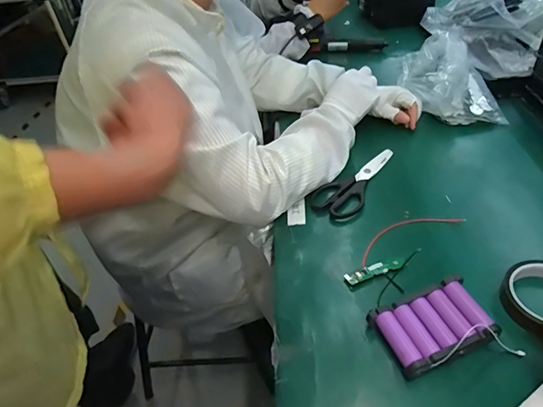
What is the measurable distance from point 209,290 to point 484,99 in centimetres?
66.1

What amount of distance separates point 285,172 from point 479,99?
0.448 m

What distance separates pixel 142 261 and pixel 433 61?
71.2 centimetres

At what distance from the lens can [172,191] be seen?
22.45 inches

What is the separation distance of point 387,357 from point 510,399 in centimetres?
11.8

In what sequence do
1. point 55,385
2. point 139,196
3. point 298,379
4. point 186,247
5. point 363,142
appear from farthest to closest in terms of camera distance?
point 186,247
point 363,142
point 55,385
point 298,379
point 139,196

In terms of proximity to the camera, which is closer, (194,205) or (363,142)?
(194,205)

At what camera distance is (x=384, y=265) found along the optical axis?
50.9cm

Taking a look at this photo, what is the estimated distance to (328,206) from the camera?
600mm

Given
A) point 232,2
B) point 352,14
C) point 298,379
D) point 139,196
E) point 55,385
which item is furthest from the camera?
point 352,14

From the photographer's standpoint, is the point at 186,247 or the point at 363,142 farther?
the point at 186,247

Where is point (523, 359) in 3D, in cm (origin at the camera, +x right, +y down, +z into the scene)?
(25.8, 16.0, 39.9)

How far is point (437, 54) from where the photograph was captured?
0.816 meters

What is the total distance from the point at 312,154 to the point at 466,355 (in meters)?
0.341

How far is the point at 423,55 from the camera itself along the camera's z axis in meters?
0.835

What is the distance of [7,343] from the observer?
1.367 feet

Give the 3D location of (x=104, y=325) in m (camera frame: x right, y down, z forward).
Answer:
(-0.628, 0.459, 1.567)

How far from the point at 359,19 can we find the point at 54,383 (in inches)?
55.33

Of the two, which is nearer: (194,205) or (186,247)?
(194,205)

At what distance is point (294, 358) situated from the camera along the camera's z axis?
43.1 cm

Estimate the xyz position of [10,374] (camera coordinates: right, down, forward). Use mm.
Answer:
(-262, 172, 425)

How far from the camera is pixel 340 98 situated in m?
0.731

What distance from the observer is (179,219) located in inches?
29.84
